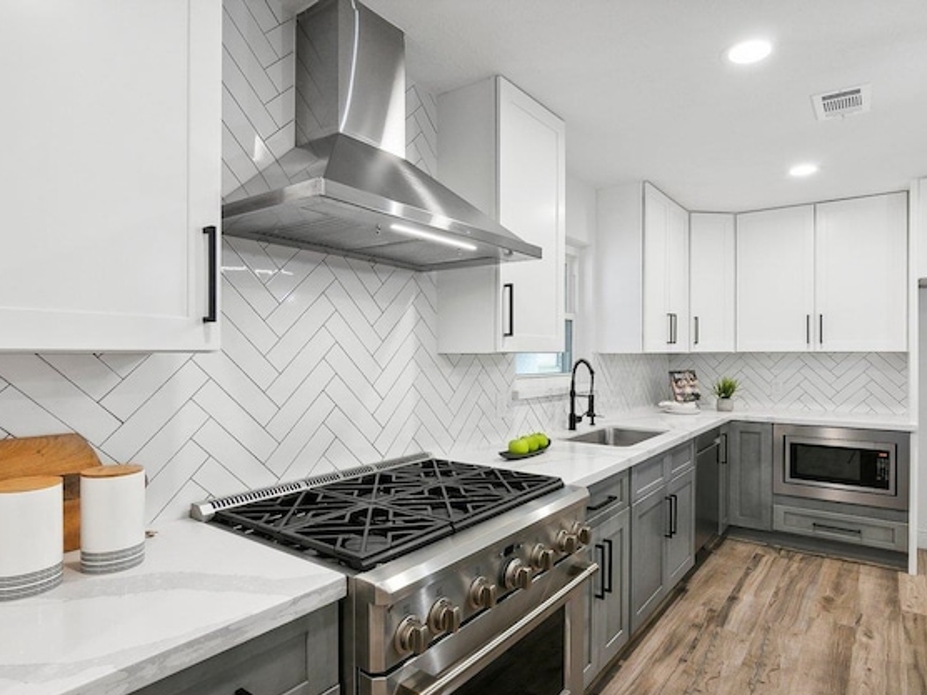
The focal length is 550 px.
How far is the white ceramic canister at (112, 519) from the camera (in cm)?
112.7
